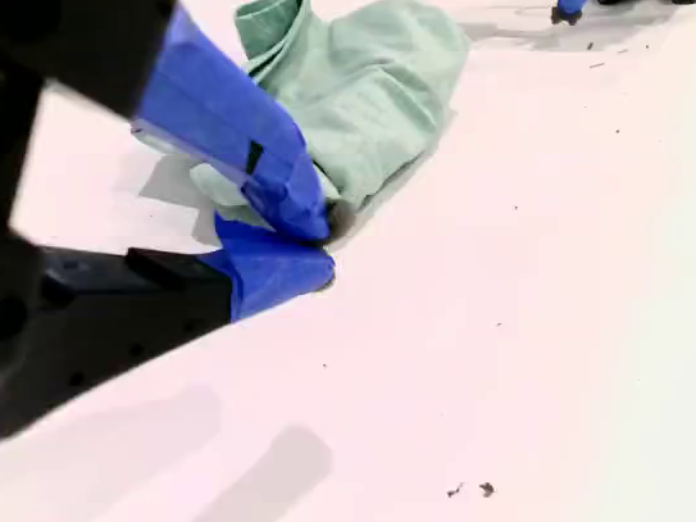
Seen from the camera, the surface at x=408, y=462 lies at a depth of 14.1 cm.
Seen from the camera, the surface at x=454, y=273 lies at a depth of 20.5 cm.
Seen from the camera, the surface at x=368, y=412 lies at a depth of 15.6 cm.
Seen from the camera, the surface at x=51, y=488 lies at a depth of 15.1 cm.
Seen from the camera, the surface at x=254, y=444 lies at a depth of 15.2 cm.
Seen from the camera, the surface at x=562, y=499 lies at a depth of 12.7 cm.
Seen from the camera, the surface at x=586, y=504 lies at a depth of 12.6 cm.
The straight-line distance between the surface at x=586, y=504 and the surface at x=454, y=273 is 9.9 cm.
